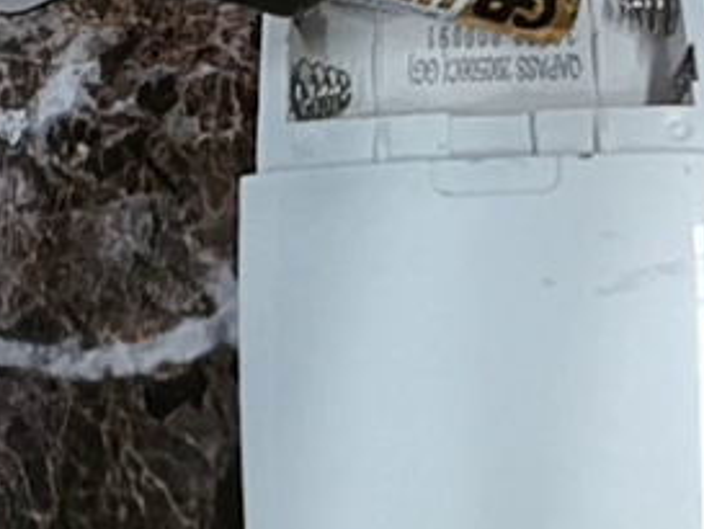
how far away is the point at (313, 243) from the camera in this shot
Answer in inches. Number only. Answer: 3.6
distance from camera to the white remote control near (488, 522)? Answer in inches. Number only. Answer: 3.2
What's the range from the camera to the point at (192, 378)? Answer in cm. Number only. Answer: 10.7
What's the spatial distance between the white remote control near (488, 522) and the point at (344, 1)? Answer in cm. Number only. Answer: 6.1
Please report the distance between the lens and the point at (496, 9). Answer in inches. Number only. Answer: 3.9
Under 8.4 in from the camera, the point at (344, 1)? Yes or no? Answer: yes
